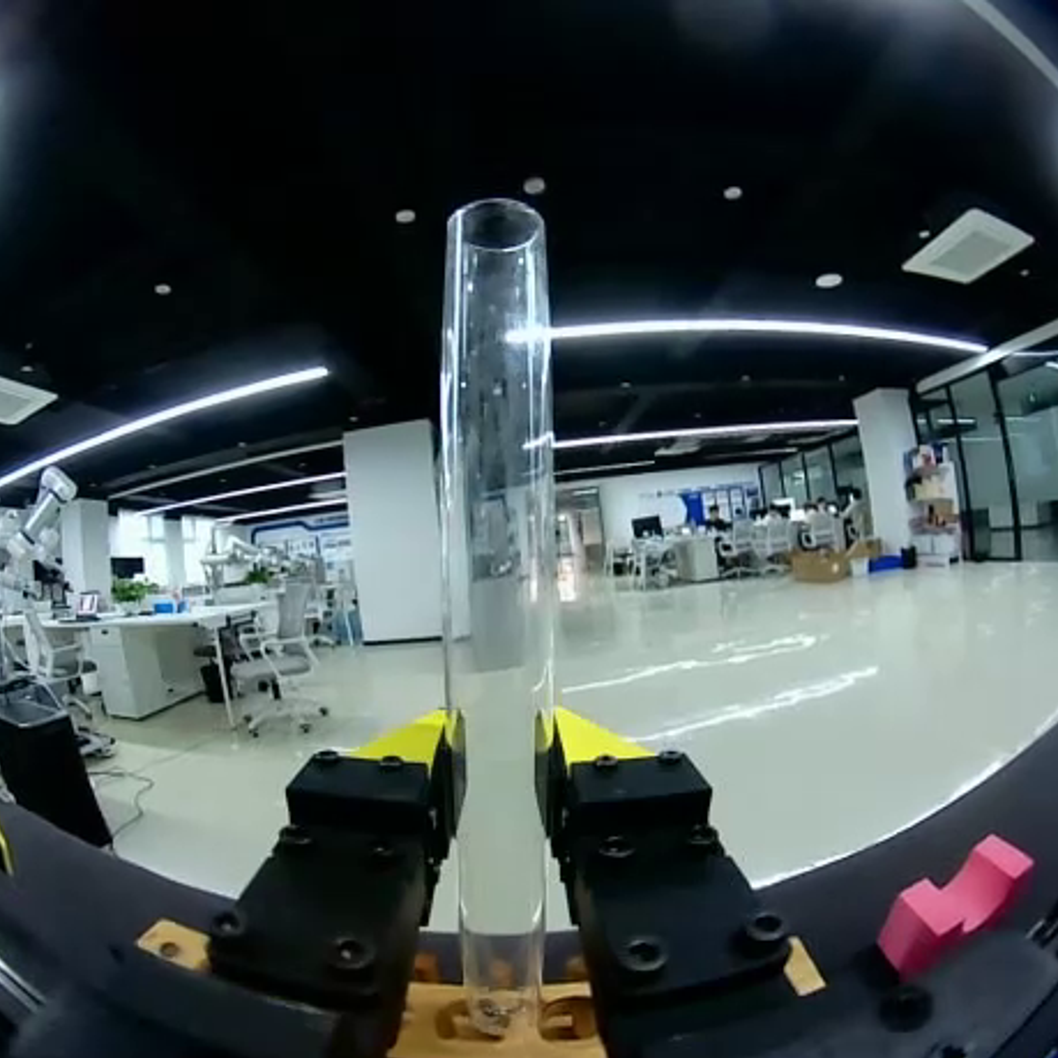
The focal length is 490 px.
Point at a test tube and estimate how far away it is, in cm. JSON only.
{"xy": [494, 316], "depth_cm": 9.3}
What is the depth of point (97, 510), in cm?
478.5
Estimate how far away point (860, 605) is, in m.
3.770
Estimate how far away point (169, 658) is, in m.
3.031
